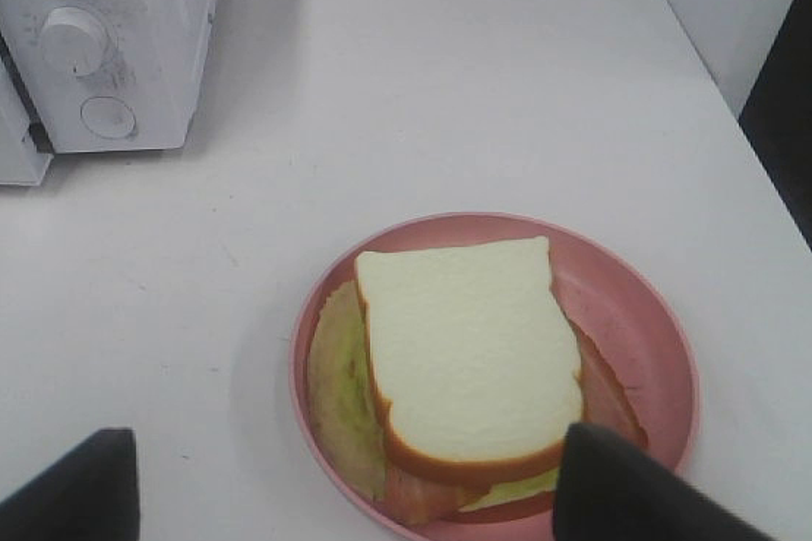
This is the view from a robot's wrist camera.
Prompt: the move, not forward, that aims the claw at the round button at pixel (75, 40)?
Response: left 0.153 metres, up 0.055 metres

Prompt: In 3D, how far are the fingertips from the pink plate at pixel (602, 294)?
Response: 0.340 metres

Prompt: Would the round button at pixel (75, 40) remain out ahead of the end effector after it moves 0.3 metres forward?
Response: yes

Prompt: The sandwich, left or right of the fingertips, and how much?
Response: right 0.055 metres

Prompt: Along the line the hand is pointing, how far ahead of the fingertips does the sandwich lie?
Response: 0.210 metres

